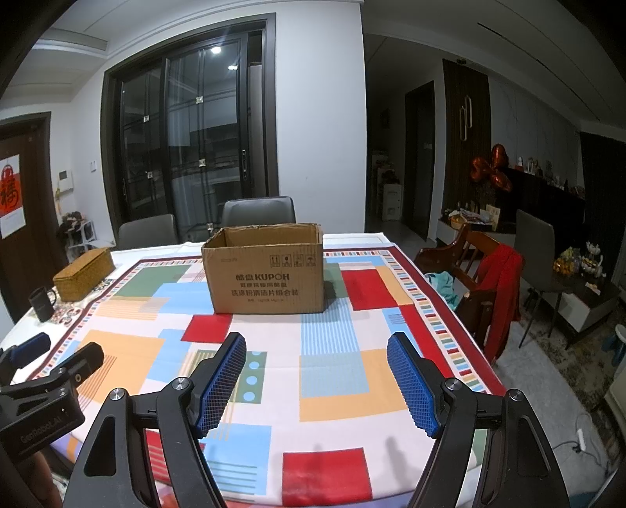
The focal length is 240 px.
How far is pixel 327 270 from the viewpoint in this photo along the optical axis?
0.663 m

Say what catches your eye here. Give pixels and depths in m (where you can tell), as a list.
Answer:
- dark mug (40, 303)
- woven wicker box (84, 273)
- red garment (497, 281): 0.610 m
- colourful patchwork tablecloth (336, 375): 0.346 m
- open-topped brown cardboard box (268, 273): 0.439 m

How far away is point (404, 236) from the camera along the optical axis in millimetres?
3083

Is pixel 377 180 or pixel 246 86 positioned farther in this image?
pixel 377 180

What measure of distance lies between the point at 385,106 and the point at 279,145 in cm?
306.0

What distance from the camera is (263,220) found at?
1.153m

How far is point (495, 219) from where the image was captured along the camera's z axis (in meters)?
2.127

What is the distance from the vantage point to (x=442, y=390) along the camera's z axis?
7.1 centimetres

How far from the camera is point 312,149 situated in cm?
144.2

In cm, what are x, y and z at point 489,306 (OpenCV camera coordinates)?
(52.4, 11.3, 59.2)

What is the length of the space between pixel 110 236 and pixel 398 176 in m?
3.894

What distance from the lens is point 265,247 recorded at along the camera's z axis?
1.369 ft

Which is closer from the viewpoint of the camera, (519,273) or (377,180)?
(519,273)

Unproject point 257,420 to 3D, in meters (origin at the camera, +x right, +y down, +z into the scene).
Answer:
(-0.080, 0.204, 0.272)

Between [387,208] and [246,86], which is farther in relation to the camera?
[387,208]

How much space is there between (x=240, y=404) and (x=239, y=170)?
5.293 ft

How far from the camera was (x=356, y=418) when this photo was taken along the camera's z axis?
10.82 inches

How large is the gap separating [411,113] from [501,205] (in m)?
1.818
